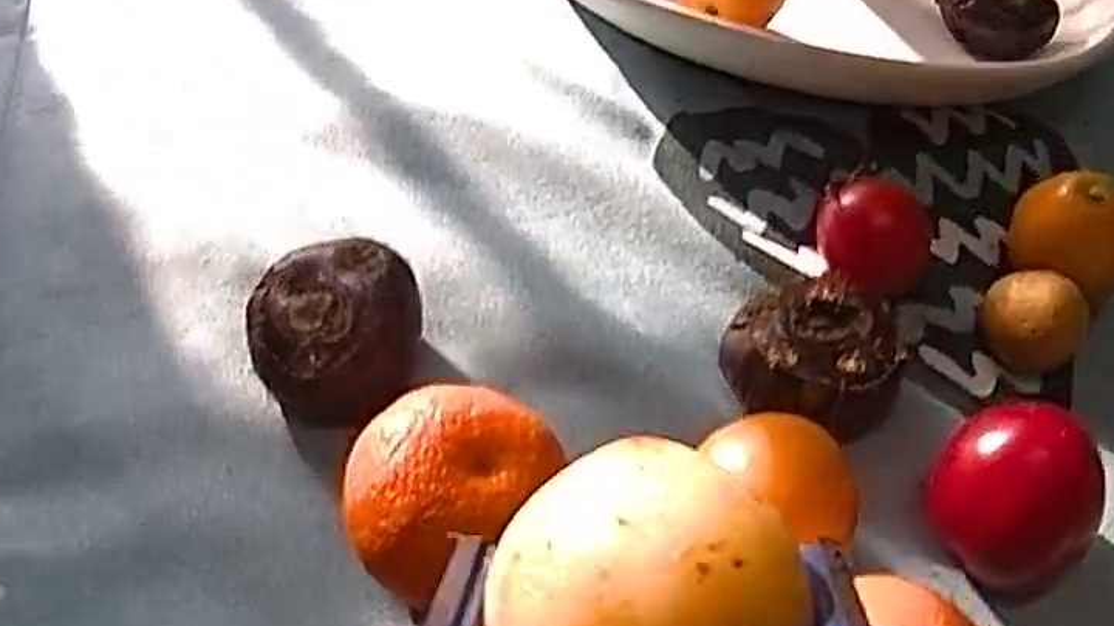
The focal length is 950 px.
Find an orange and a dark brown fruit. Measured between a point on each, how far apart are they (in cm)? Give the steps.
Orange: pixel (441, 464), depth ≈ 16.4 cm
Dark brown fruit: pixel (1000, 19), depth ≈ 31.6 cm
Offset across the image ≈ 21.2 cm
Depth offset = 31.6 - 16.4 = 15.2 cm
Straight-line distance = sqrt(offset across the image^2 + depth offset^2) = sqrt(21.2^2 + 15.2^2) = 26.1 cm
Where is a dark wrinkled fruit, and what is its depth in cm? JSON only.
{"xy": [330, 311], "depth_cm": 20.3}
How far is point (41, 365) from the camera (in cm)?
20.3
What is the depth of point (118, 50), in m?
0.285
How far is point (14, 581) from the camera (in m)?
0.166
